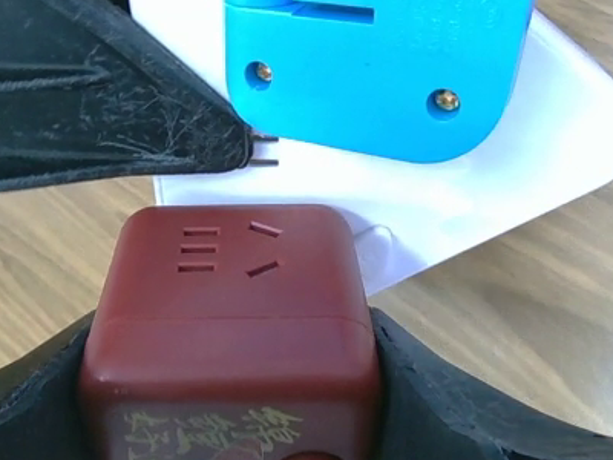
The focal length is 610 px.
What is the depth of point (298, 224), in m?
0.137
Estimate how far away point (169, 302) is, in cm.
11.9
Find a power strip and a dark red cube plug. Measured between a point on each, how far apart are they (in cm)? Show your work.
Power strip: at (567, 134), depth ~ 12.4 cm
Dark red cube plug: at (230, 382), depth ~ 10.5 cm
Offset in the image plane ~ 8.3 cm
Depth offset = 12.4 - 10.5 = 1.9 cm
Total distance = sqrt(offset in the image plane**2 + depth offset**2) = sqrt(8.3**2 + 1.9**2) = 8.5 cm
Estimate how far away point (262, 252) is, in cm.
13.0
